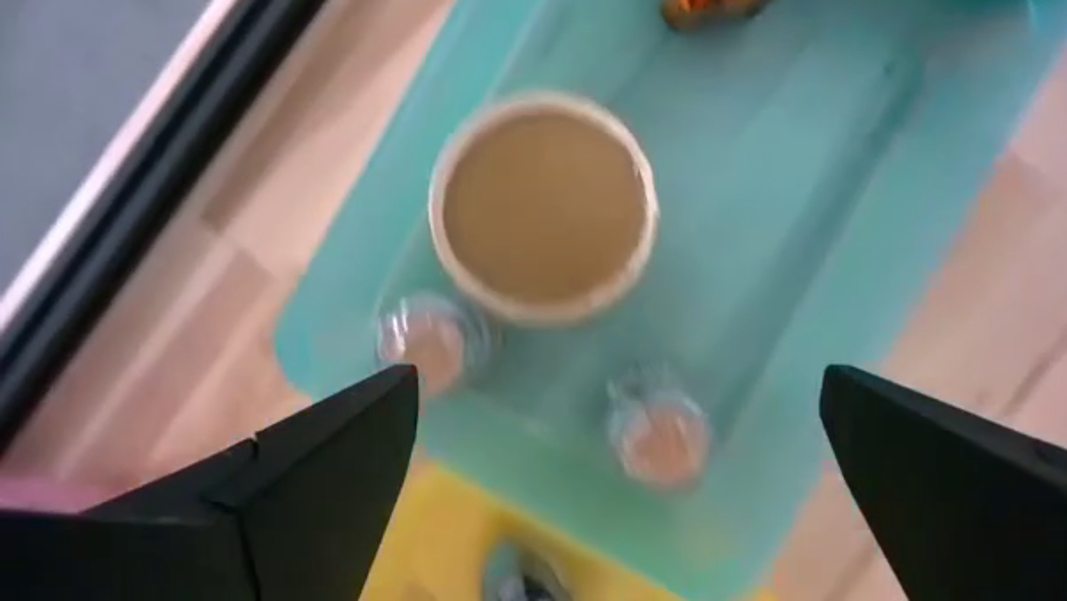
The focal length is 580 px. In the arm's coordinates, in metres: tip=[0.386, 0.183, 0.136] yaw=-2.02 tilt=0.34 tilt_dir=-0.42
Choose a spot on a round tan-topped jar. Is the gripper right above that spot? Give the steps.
Round tan-topped jar: at (545, 206)
Spot straight below the gripper: (599, 326)
Gap right in the image ≈ -0.018 m
Gap up in the image ≈ 0.039 m
Image right, in the arm's axes = (cos(yaw), sin(yaw)) = (cos(-2.02), sin(-2.02)) = (-0.434, -0.901)
Image up, in the arm's axes = (-sin(yaw), cos(yaw)) = (0.901, -0.434)
Move = gap right · image right + gap up · image up = -0.018 · (-0.434, -0.901) + 0.039 · (0.901, -0.434) = (0.043, -0.001) m
Target = tip + move = (0.386, 0.183) + (0.043, -0.001) = (0.429, 0.182) m
Length of the move = √(0.043² + (-0.001)²) = 0.043 m
Lined up (within 0.02 m)? 0.043 ≥ 0.02, so no
